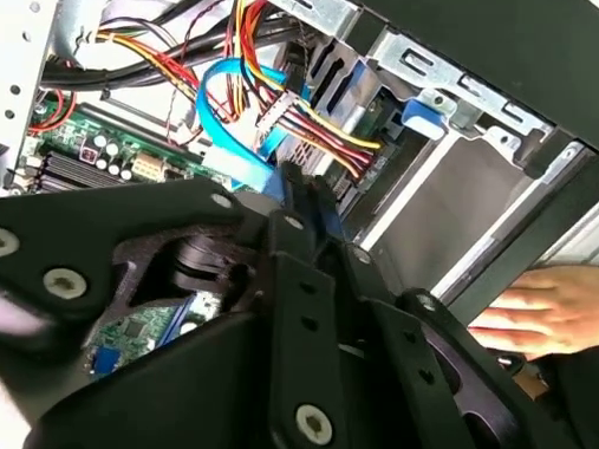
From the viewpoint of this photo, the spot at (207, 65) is 28 cm away.
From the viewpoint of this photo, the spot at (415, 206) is 32 cm away.
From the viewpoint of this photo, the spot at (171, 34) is 30 cm away.
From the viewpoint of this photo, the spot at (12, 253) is 7 cm away.
